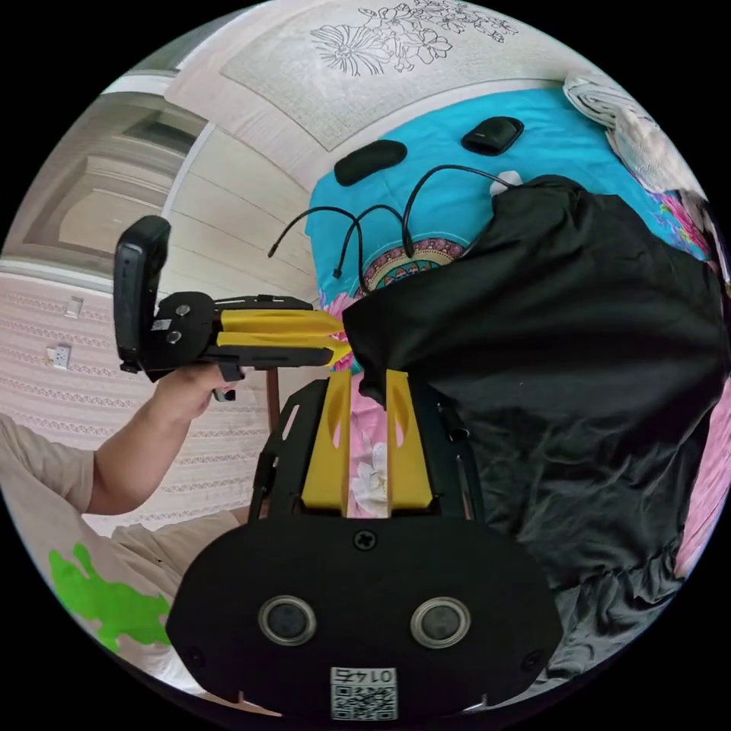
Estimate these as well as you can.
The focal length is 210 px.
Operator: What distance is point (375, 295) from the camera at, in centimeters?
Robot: 21.8 centimeters.
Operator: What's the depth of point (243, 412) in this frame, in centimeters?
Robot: 120.3 centimeters.
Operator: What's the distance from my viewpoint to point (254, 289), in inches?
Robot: 41.0 inches.
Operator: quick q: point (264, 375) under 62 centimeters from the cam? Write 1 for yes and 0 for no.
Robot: 0
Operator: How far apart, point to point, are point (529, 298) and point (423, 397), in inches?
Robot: 7.2 inches.
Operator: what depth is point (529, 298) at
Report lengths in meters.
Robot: 0.173 meters.
